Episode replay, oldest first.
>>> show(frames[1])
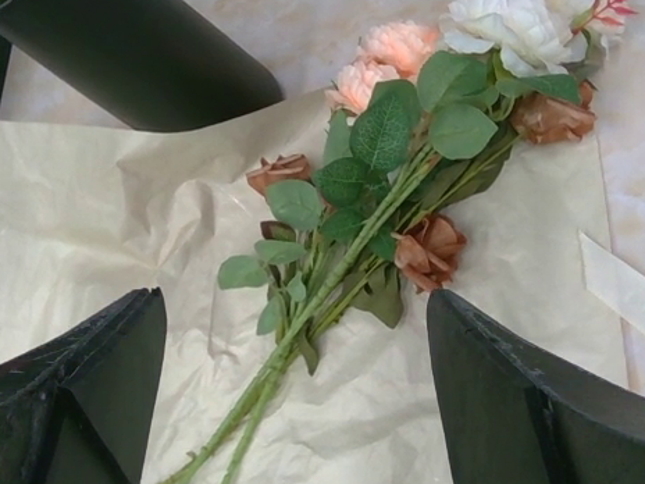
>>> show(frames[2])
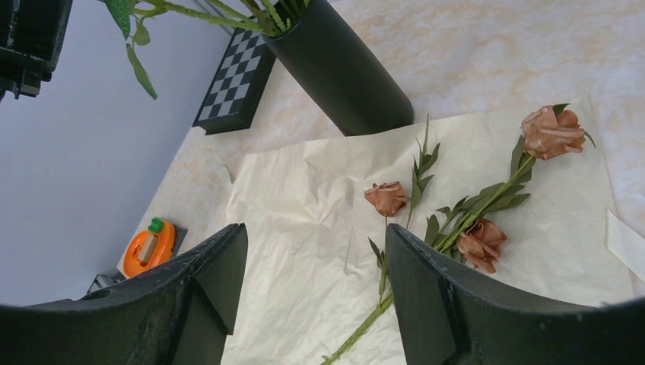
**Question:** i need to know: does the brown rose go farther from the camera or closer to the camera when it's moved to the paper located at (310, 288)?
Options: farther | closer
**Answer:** farther

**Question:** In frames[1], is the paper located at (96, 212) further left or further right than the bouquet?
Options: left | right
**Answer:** left

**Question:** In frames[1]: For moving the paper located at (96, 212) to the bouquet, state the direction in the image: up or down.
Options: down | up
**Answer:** up

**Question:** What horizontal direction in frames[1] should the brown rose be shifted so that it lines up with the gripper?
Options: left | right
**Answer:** left

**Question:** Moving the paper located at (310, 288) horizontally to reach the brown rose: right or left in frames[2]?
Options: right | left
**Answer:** right

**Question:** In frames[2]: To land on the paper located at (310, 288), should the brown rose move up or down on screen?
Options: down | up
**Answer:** down

